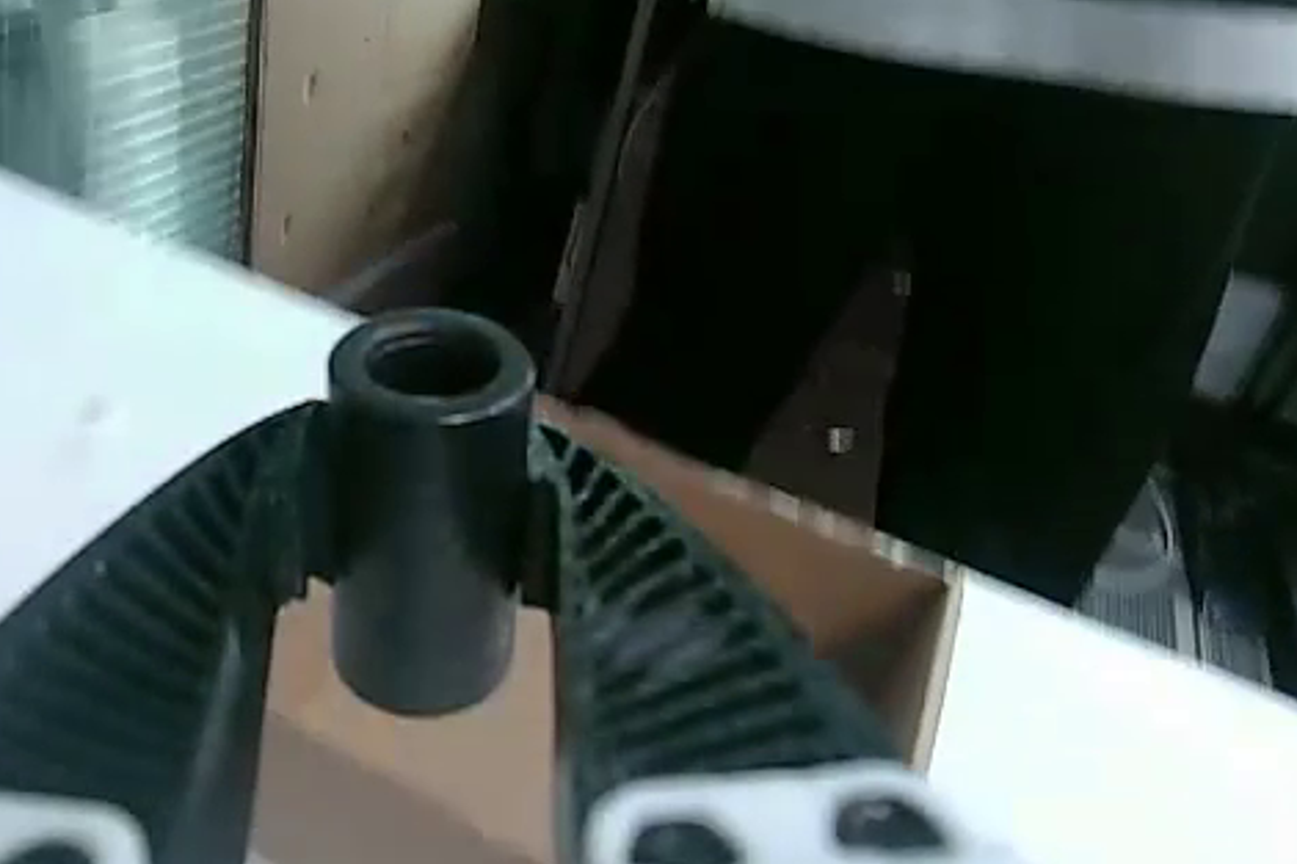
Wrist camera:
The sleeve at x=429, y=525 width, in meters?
Around 0.020 meters.
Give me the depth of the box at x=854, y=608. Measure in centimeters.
Around 36.6 centimeters.
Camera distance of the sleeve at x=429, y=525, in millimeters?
Around 122 millimeters.
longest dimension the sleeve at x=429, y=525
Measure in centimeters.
Around 4.3 centimeters.
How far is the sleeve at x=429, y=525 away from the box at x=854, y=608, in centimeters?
Around 28.1 centimeters.
